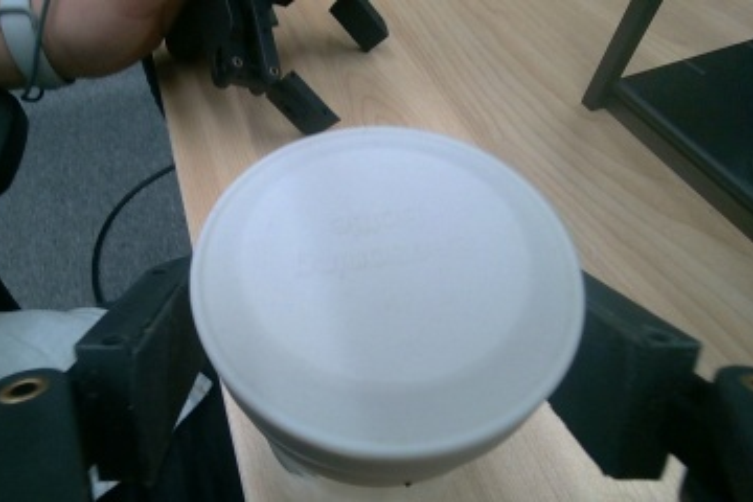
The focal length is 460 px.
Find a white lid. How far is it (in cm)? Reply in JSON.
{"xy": [388, 291], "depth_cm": 6.9}
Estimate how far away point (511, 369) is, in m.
0.06
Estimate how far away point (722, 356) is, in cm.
18.7
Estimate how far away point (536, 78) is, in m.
0.30
